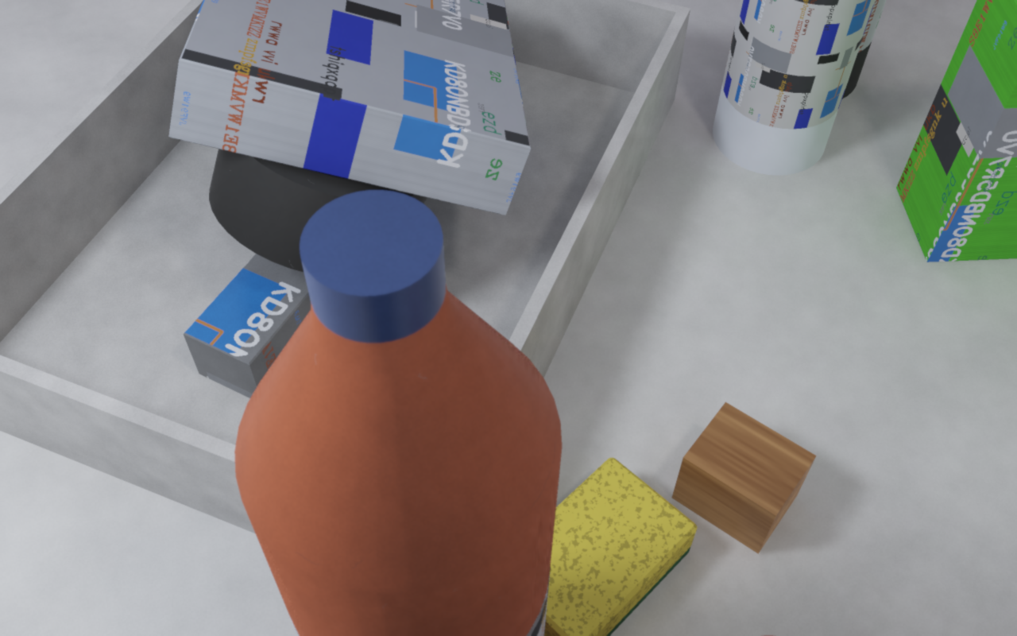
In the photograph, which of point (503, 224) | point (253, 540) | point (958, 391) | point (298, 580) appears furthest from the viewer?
point (503, 224)

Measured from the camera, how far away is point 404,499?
0.239 m

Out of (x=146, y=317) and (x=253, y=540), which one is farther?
(x=146, y=317)

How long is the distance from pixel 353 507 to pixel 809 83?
1.537 ft

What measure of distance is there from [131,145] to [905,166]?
487mm

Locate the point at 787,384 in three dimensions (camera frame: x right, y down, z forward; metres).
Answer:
(0.156, 0.037, 0.569)

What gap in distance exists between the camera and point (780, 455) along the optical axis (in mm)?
494

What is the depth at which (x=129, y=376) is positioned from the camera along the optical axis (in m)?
0.565

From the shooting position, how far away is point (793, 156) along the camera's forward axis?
0.659m

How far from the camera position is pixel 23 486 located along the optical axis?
0.526m

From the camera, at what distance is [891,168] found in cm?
67.7

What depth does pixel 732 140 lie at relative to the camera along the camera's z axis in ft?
2.191

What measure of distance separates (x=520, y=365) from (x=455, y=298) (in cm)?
3.2

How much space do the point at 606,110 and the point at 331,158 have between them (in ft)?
0.886

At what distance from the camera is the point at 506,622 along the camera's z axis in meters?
0.295

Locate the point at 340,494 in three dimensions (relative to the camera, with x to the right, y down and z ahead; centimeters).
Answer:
(-3.9, 4.1, 23.9)

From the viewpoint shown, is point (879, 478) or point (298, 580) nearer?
point (298, 580)
